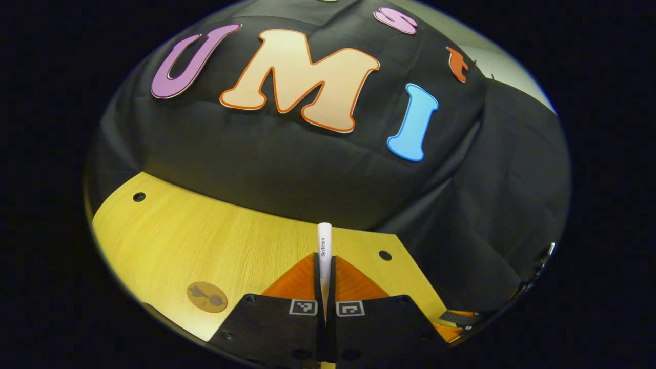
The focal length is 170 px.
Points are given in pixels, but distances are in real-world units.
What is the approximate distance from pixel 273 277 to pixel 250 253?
8.9cm

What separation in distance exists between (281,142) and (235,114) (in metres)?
0.148

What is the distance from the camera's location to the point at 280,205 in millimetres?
482

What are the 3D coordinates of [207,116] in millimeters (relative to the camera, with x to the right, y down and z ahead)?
(-301, -203, 288)

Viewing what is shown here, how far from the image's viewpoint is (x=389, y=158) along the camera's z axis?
0.461m

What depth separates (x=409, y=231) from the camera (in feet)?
2.207

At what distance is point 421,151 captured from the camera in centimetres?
47.1

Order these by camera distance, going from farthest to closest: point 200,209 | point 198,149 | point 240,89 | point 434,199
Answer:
point 434,199
point 200,209
point 198,149
point 240,89

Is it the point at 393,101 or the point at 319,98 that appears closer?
the point at 319,98

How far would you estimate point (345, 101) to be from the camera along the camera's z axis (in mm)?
349

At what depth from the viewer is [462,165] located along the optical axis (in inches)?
21.29

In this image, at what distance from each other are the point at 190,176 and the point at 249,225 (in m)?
0.255

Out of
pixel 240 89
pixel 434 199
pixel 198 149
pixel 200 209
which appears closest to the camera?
pixel 240 89

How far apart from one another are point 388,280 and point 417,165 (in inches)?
17.08

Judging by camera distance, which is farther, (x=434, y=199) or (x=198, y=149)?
(x=434, y=199)

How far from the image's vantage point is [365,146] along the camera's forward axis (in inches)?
16.79

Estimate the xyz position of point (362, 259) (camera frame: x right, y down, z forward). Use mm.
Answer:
(108, 256, 460)

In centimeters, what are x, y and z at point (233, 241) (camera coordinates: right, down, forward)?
(-23.9, 15.5, 34.4)

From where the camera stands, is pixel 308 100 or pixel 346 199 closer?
pixel 308 100

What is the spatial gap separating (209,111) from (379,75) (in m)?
0.450

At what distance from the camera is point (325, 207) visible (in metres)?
0.516

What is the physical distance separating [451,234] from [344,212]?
0.473m

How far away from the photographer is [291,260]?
0.372m
